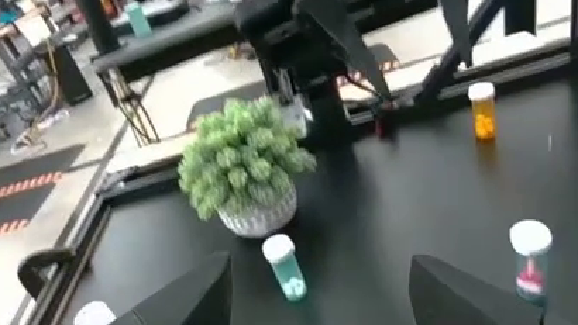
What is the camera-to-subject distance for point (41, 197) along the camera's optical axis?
2.803 metres

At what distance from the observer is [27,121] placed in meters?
3.970

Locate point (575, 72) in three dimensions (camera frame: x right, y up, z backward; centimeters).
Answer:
(40.5, 12.7, -65.5)

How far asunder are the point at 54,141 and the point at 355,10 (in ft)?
12.366

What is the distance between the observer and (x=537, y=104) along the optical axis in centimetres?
61.4

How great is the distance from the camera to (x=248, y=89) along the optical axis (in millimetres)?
3019

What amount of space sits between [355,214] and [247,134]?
0.522 ft

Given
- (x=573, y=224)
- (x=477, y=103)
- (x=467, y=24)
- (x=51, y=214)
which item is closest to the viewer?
(x=467, y=24)

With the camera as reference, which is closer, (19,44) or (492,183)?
(492,183)

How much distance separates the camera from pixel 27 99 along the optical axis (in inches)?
156.63

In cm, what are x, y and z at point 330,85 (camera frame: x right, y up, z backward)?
(5.7, 10.6, -63.9)

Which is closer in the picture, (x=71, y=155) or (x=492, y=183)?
(x=492, y=183)

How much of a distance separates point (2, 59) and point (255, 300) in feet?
14.402

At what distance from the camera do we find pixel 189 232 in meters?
0.610

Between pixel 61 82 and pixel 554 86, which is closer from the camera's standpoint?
pixel 554 86

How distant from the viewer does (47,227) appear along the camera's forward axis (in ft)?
8.104

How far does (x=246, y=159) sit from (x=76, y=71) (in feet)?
13.343

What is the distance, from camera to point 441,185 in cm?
53.7

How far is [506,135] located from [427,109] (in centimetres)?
13.2

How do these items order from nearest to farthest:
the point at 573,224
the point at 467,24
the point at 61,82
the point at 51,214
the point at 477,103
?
1. the point at 467,24
2. the point at 573,224
3. the point at 477,103
4. the point at 51,214
5. the point at 61,82

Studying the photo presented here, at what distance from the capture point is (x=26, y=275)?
595 millimetres

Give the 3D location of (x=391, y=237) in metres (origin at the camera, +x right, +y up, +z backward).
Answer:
(0.110, -0.081, -0.490)

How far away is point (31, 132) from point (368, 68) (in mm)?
4189
